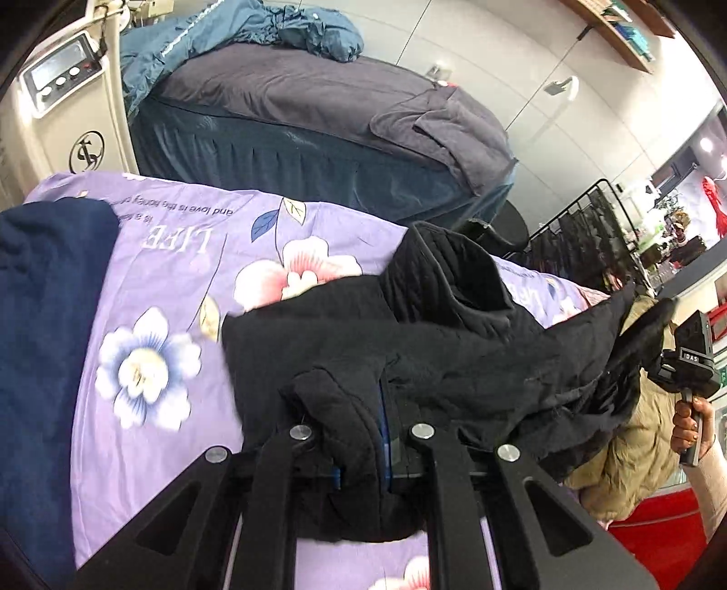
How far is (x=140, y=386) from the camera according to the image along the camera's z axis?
0.229m

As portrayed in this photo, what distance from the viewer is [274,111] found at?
0.615 m

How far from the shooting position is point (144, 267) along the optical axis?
275mm

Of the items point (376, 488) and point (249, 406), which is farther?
point (249, 406)

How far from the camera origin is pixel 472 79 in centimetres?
89.0

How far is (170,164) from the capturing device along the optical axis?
0.870 m

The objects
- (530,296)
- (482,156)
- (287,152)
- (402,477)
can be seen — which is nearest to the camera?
(402,477)

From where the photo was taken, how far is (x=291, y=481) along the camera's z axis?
6.1cm

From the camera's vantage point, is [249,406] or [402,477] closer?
[402,477]

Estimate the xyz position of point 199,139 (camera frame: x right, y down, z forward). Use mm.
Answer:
(-584, -597, 743)

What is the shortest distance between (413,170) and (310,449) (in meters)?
0.711

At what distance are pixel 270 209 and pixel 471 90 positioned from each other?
1.215 m

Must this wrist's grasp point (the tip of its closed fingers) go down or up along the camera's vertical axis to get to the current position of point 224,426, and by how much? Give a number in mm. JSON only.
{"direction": "down", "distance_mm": 94}

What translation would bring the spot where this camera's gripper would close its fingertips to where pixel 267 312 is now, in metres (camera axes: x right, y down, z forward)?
(-0.100, -0.027, 0.154)

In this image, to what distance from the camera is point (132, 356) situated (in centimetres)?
23.7

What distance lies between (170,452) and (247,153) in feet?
2.847

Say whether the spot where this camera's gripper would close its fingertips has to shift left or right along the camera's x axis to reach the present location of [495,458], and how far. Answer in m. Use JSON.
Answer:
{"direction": "right", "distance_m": 0.039}

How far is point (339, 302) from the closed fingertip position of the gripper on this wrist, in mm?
175

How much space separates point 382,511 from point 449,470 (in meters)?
0.031

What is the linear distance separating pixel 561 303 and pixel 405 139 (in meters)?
0.542

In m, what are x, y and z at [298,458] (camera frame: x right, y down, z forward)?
(-0.020, 0.047, 0.075)

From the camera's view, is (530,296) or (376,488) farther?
(530,296)

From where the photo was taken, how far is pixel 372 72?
75.4cm

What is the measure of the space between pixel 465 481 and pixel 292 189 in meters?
0.929

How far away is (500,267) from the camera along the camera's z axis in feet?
1.667

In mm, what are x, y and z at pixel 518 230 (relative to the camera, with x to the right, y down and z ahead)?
(676, -327, 1045)

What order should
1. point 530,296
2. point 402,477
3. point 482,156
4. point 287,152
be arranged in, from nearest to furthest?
point 402,477, point 530,296, point 482,156, point 287,152
